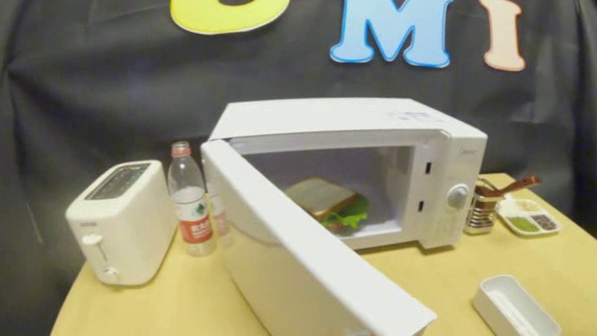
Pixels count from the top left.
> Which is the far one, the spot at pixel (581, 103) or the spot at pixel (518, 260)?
spot at pixel (581, 103)
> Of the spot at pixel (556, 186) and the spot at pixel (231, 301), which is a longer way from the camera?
spot at pixel (556, 186)
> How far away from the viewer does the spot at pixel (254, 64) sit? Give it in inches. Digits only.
29.0
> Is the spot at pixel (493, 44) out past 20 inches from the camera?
Yes
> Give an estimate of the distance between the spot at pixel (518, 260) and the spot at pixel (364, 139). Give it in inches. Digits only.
16.8
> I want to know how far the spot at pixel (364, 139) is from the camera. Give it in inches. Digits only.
17.6
